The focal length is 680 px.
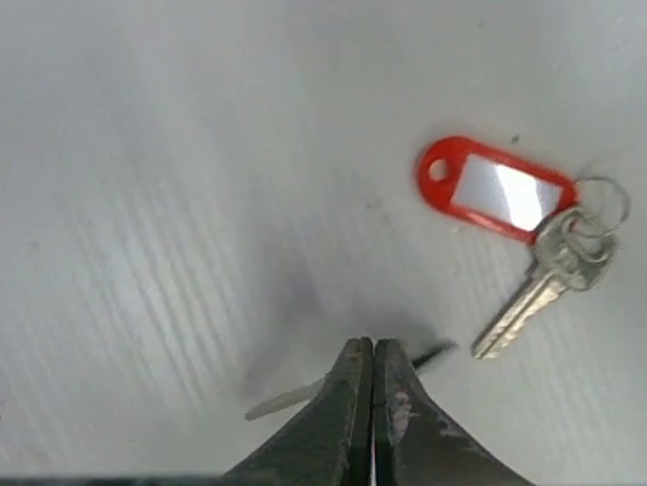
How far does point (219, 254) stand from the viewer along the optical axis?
0.613ft

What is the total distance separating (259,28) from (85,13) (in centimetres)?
4.4

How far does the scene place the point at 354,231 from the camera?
0.188m

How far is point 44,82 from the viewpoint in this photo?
18.0cm

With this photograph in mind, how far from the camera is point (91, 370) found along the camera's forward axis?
0.188 metres

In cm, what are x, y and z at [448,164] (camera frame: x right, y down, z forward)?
(3.5, -2.2, 18.6)

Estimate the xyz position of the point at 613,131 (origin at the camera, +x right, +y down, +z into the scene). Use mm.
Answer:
(84, -32, 190)

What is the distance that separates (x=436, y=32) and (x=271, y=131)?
5.2 cm

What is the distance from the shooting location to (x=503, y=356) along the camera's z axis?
0.637 feet

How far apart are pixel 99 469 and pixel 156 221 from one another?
0.232 feet

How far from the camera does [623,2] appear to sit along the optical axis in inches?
7.35

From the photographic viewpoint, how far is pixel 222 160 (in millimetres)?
185

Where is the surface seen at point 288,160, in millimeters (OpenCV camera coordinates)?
(-9, -22, 186)

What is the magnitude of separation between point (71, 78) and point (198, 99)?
0.105 ft

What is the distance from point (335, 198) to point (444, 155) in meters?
0.032

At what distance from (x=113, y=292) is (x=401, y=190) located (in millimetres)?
83

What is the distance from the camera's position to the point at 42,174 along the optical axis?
0.598ft

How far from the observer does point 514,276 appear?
0.192 metres
